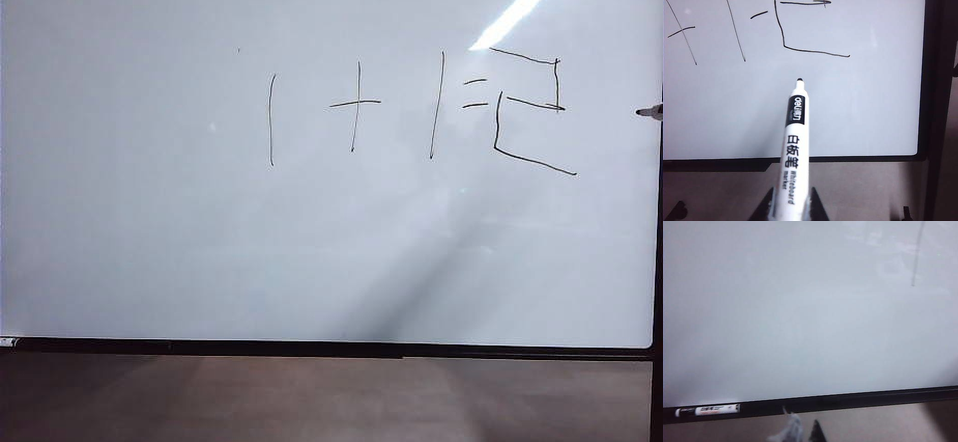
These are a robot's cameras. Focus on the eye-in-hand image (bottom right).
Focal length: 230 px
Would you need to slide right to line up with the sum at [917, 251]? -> Yes.
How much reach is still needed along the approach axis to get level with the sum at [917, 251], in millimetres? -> Estimated 311 millimetres.
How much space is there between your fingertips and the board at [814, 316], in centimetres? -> I'd put it at 29 centimetres.
